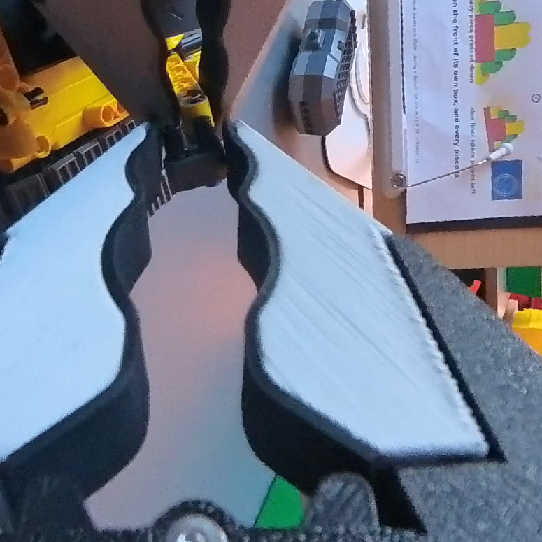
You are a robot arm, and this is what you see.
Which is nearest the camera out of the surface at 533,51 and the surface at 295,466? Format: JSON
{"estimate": "surface at 295,466"}
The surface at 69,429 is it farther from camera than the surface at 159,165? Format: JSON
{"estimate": false}
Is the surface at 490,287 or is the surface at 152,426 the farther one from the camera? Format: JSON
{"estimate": "surface at 490,287"}
